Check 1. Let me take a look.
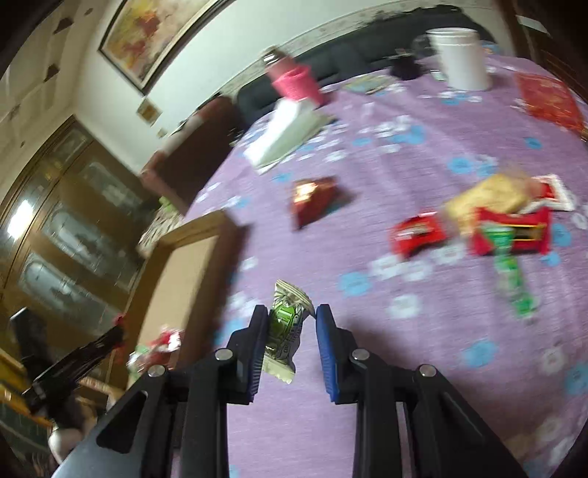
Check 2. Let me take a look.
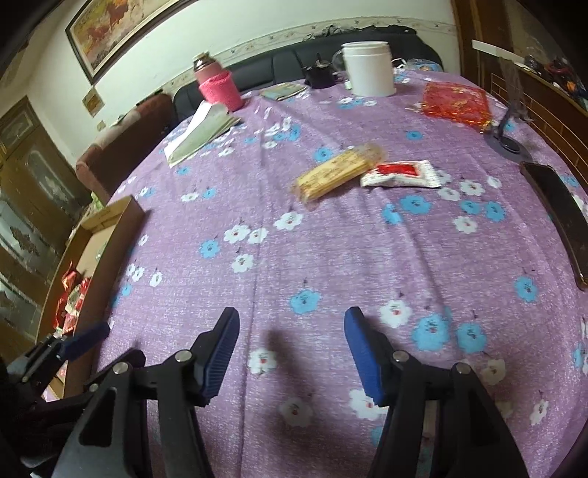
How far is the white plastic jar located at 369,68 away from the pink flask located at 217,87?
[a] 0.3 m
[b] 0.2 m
a
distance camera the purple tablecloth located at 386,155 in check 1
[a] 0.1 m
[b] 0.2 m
b
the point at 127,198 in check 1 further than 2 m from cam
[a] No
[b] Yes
b
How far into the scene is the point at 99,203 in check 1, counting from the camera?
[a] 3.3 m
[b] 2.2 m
b
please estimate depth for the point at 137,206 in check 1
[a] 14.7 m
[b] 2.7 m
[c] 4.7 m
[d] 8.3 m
b
